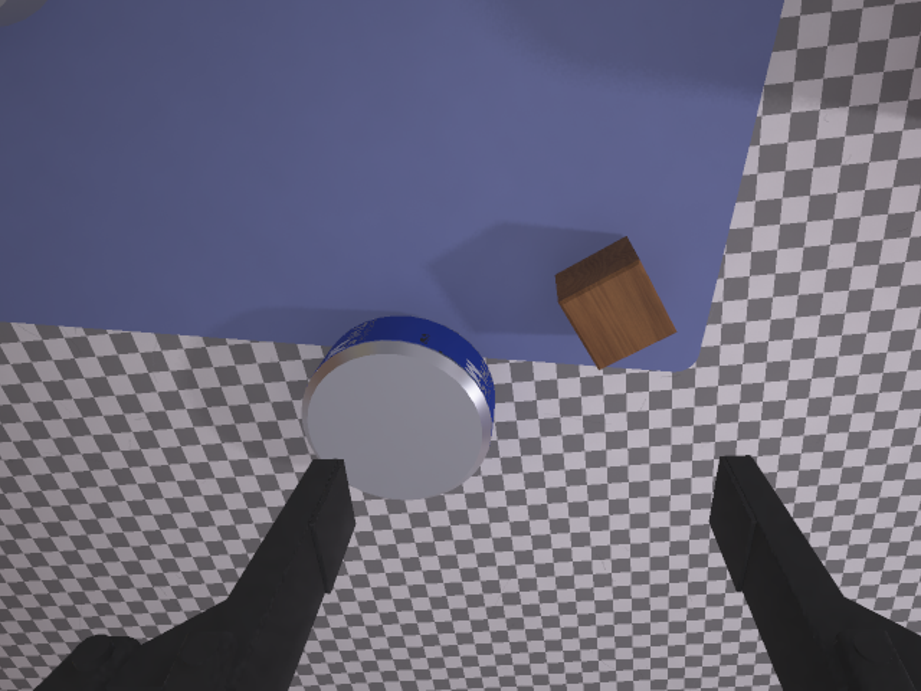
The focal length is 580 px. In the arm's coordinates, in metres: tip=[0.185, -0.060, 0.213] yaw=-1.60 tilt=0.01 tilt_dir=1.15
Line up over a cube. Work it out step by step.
Cube: pixel (612, 304)
Going straight down, the gripper lands at: (530, 267)
Offset right in the picture ≈ 0.032 m
Offset up in the picture ≈ -0.004 m
Picture right, in the arm's axes = (cos(yaw), sin(yaw)) = (cos(-1.60), sin(-1.60)) = (-0.029, -1.000)
Picture up, in the arm's axes = (-sin(yaw), cos(yaw)) = (1.000, -0.029)
Move = offset right * picture right + offset up * picture up = 0.032 * (-0.029, -1.000) + (-0.004) * (1.000, -0.029) = (-0.005, -0.032) m
Target = tip + move = (0.185, -0.060) + (-0.005, -0.032) = (0.180, -0.092) m
Distance to move = sqrt((-0.005)^2 + (-0.032)^2) = 0.032 m
Lined up before moving (within 0.02 m)? 0.032 >= 0.02, so no
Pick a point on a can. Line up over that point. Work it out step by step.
Can: pixel (402, 408)
Going straight down, the gripper lands at: (530, 267)
Offset right in the picture ≈ -0.057 m
Offset up in the picture ≈ -0.051 m
Picture right, in the arm's axes = (cos(yaw), sin(yaw)) = (cos(-1.60), sin(-1.60)) = (-0.029, -1.000)
Picture up, in the arm's axes = (-sin(yaw), cos(yaw)) = (1.000, -0.029)
Move = offset right * picture right + offset up * picture up = -0.057 * (-0.029, -1.000) + (-0.051) * (1.000, -0.029) = (-0.049, 0.058) m
Target = tip + move = (0.185, -0.060) + (-0.049, 0.058) = (0.136, -0.002) m
Distance to move = sqrt((-0.049)^2 + 0.058^2) = 0.076 m
Lined up before moving (within 0.02 m)? 0.076 >= 0.02, so no
